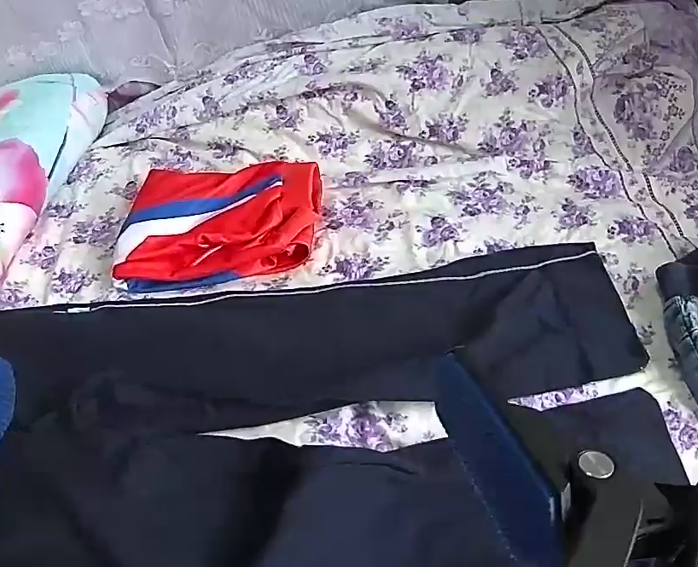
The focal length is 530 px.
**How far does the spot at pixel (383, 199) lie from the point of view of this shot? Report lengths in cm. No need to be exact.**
around 56 cm

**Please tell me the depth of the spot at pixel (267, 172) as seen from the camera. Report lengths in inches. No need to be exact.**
around 22 in

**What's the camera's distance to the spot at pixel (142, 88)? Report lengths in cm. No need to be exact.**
around 79 cm

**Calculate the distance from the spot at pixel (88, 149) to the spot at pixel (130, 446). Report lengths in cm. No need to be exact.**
around 54 cm

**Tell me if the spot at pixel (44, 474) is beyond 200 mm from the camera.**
yes

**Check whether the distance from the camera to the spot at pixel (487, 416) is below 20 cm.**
yes

